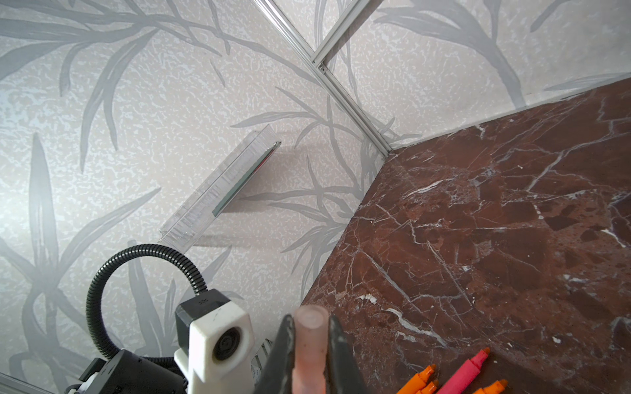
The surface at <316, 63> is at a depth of 70.8 cm.
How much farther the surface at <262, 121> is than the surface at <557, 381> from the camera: 44.9 cm.
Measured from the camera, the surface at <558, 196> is 32.2 cm away.
